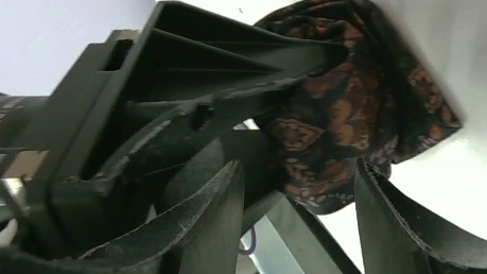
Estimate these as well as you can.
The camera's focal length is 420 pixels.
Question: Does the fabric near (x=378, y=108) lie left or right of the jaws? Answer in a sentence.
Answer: The fabric near (x=378, y=108) lies to the gripper's right.

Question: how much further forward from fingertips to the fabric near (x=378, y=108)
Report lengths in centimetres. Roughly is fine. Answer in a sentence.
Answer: Depth-wise, along the approach, the fabric near (x=378, y=108) lies in front of the fingers by 3 cm.

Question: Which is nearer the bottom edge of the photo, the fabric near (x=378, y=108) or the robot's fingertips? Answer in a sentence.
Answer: The robot's fingertips are closer to the bottom edge than the fabric near (x=378, y=108).

